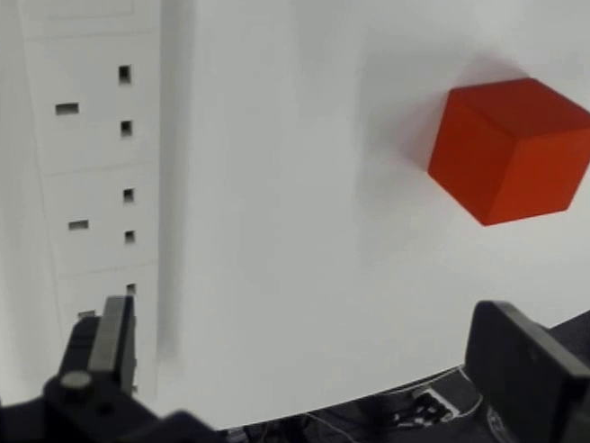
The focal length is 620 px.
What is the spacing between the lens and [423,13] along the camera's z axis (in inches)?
11.44

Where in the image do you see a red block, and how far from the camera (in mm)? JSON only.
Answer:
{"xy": [513, 149], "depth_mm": 297}

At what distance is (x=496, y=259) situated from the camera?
42.7 centimetres

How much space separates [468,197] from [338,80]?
0.09 meters

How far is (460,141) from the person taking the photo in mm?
326

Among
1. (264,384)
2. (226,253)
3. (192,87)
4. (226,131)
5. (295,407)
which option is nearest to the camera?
(192,87)

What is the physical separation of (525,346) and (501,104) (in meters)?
0.19

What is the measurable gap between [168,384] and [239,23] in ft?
0.74

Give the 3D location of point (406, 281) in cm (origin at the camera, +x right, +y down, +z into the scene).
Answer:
(6.7, 3.8, 40.5)

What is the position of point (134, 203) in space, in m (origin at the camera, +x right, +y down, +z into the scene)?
(-0.068, -0.008, 0.256)

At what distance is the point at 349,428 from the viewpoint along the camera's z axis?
1966mm

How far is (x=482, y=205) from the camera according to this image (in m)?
0.32

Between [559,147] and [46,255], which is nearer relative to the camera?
[46,255]

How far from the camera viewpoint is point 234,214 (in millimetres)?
315

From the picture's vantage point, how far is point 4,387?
32.1cm

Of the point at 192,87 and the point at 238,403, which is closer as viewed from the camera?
the point at 192,87

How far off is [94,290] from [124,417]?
0.19m

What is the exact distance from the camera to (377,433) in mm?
2046
